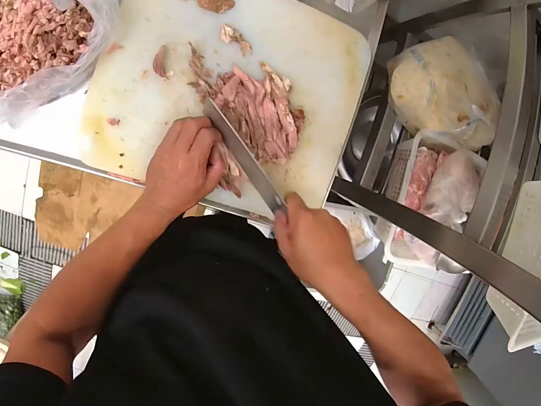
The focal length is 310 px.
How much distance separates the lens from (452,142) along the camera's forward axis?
0.591 meters

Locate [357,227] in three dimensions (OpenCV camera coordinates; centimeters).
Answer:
(42.6, 11.4, 144.5)

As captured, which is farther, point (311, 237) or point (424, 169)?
point (424, 169)

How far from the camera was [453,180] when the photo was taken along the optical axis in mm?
572

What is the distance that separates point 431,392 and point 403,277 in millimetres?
1710

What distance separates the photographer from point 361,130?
38.89 inches

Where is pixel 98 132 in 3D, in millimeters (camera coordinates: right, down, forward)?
(-242, -107, 381)

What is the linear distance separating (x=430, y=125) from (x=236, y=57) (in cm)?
43.2

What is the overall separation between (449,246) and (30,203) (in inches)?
62.83

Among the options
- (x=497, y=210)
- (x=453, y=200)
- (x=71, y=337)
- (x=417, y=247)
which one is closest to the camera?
(x=71, y=337)

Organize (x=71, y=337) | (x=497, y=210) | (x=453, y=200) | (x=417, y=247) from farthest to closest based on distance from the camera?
(x=417, y=247) → (x=453, y=200) → (x=497, y=210) → (x=71, y=337)

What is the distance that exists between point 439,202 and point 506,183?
24.3 centimetres

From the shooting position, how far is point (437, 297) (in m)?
1.954

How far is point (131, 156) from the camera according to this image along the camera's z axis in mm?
405

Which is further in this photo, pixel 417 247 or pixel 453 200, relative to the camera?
pixel 417 247

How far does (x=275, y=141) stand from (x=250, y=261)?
0.576ft

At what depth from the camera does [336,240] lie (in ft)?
1.114

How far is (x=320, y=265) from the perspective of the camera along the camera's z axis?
331mm

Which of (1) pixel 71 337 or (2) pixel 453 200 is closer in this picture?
(1) pixel 71 337

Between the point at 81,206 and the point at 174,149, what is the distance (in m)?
1.129

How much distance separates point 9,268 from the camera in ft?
3.844

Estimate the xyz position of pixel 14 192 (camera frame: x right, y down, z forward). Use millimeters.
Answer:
(-1238, -80, 1113)

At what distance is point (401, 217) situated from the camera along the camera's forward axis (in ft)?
1.740
